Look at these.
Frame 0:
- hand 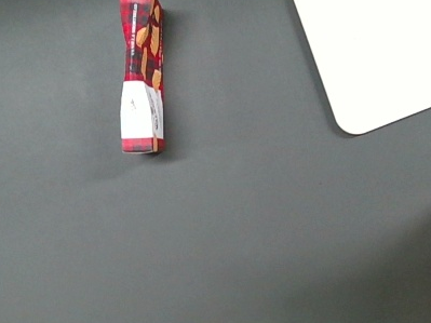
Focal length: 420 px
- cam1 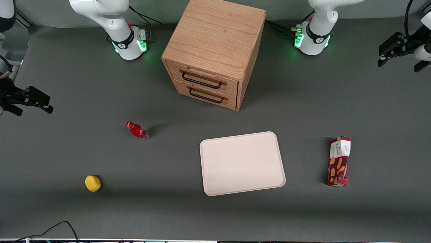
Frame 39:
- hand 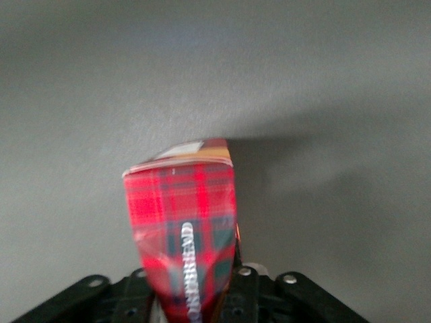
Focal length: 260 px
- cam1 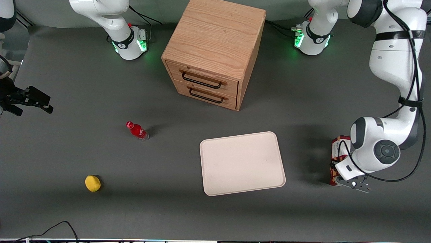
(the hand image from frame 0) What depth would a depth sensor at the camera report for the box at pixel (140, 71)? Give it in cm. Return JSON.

{"result_cm": 54.2}

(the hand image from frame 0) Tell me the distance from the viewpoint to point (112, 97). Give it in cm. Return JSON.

{"result_cm": 64.2}

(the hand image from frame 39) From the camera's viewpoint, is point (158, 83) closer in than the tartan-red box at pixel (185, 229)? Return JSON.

{"result": false}

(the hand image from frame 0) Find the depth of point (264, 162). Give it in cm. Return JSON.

{"result_cm": 65.2}

